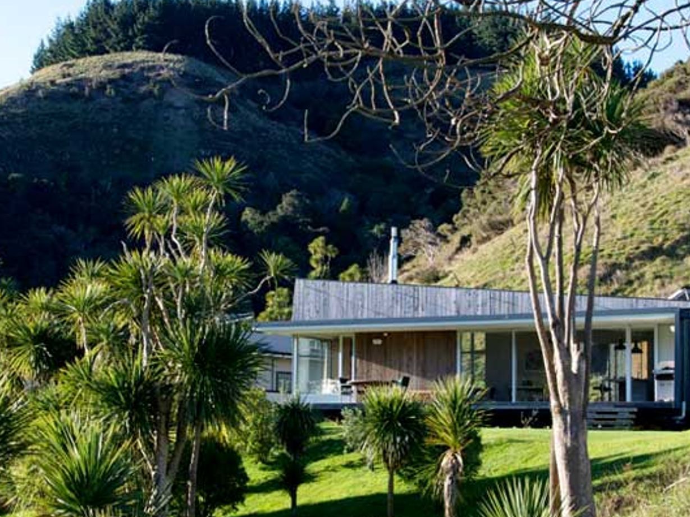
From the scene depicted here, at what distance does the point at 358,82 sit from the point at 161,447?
1512cm

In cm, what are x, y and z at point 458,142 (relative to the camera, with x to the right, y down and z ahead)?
(62, -63, 730)

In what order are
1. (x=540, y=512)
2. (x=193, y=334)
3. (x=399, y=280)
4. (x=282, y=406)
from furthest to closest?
(x=399, y=280)
(x=282, y=406)
(x=193, y=334)
(x=540, y=512)

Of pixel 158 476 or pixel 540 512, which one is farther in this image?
pixel 158 476

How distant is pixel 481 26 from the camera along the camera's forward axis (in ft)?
25.8

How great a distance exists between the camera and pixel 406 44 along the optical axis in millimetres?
6974

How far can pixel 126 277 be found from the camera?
77.0 feet

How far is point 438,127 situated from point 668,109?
47.0 m

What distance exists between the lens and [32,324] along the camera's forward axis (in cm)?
2818

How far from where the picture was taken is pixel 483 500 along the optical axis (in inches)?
929

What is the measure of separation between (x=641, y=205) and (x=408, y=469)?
107ft

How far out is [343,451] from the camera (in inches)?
1292

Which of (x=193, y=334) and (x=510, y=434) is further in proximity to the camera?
(x=510, y=434)

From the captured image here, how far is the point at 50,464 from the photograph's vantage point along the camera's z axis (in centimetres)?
1571

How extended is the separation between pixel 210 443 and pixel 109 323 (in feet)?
14.2

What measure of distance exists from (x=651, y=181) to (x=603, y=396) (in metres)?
22.4

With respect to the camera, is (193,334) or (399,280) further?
(399,280)

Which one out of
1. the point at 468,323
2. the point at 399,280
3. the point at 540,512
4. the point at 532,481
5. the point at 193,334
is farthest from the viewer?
the point at 399,280

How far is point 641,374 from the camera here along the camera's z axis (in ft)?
122

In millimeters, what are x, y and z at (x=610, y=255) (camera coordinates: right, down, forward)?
(9796, -112, 49409)

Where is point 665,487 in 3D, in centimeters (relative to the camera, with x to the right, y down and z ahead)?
(458, 328, 1912)

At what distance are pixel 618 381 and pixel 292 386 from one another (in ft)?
36.6

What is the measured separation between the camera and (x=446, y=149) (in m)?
7.39
